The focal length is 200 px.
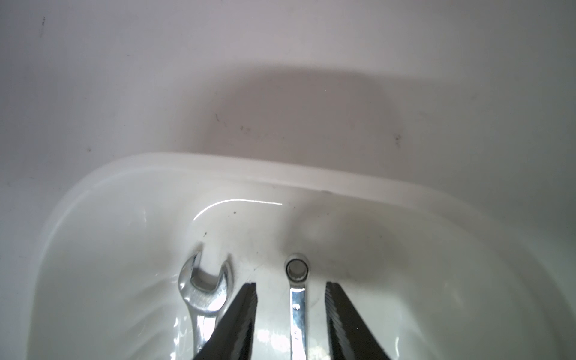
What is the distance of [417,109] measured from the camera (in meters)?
0.112

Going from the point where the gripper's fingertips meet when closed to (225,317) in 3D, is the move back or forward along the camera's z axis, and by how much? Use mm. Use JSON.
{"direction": "back", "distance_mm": 23}

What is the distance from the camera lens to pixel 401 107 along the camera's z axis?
0.372 ft

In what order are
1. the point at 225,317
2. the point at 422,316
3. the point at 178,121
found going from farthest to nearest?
the point at 178,121 > the point at 422,316 > the point at 225,317

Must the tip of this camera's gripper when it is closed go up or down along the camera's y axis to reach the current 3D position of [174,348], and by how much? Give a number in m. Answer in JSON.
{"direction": "down", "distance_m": 0.050}

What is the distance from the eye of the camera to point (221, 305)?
4.90 inches

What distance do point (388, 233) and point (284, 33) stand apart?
12.5 cm

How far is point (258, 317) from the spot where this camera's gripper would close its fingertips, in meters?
0.042

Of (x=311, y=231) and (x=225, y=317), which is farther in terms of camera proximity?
(x=311, y=231)

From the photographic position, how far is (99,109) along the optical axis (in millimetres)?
139

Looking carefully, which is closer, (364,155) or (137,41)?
(364,155)

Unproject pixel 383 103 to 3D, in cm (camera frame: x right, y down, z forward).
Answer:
(5.5, -4.0, 11.5)

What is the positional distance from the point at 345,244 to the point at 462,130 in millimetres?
86

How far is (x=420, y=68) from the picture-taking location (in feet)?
0.370

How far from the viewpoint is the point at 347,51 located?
0.118 m

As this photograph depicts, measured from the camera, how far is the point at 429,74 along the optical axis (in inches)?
4.41

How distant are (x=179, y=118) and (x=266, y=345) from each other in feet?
0.467

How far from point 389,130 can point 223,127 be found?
9.9 centimetres

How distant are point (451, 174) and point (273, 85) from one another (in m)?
0.110

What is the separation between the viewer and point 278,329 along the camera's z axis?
0.393 feet

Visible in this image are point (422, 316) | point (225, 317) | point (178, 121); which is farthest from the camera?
point (178, 121)

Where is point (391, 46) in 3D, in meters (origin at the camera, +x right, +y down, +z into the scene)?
(0.060, -0.071, 0.115)

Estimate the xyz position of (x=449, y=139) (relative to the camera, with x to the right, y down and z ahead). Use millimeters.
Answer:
(89, -20, 110)

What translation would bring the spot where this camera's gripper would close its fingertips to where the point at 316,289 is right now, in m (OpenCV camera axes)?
(0.017, 0.009, 0.022)

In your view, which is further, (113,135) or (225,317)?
(113,135)

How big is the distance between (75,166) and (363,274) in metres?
0.200

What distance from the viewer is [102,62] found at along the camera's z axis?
140 mm
